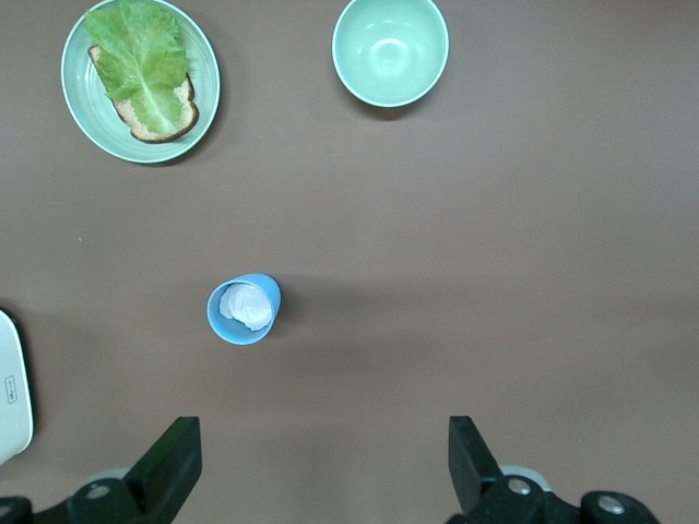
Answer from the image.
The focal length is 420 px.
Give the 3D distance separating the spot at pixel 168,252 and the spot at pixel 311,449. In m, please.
0.358 meters

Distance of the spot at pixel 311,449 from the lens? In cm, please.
64.0 centimeters

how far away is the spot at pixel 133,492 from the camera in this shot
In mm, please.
110 millimeters

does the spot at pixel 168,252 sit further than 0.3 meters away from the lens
yes

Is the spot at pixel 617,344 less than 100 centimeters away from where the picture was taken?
yes

